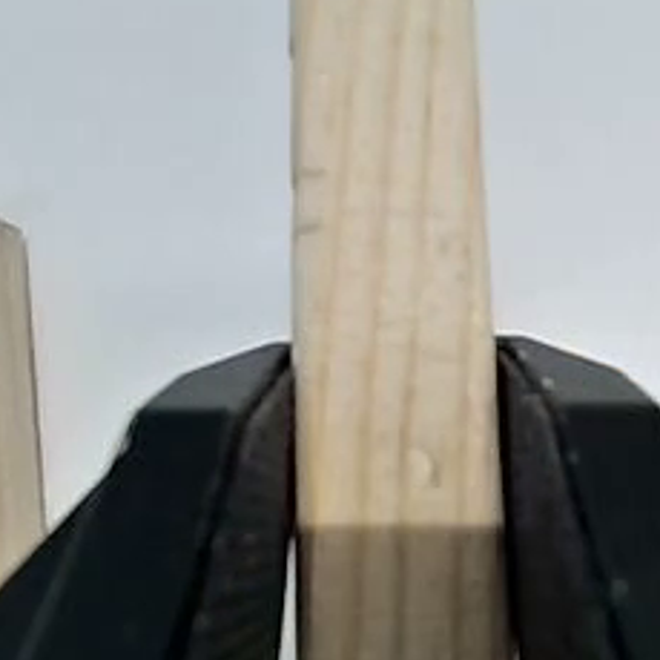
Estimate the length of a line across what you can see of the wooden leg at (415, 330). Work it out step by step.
Real size ≈ 2.2 cm
Endpoints: (292, 332), (490, 330)
Size in pixels = √((490 - 292)² + (332 - 330)²) = 198 px
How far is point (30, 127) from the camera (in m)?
0.199
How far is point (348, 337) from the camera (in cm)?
9.5
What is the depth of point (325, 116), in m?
0.105
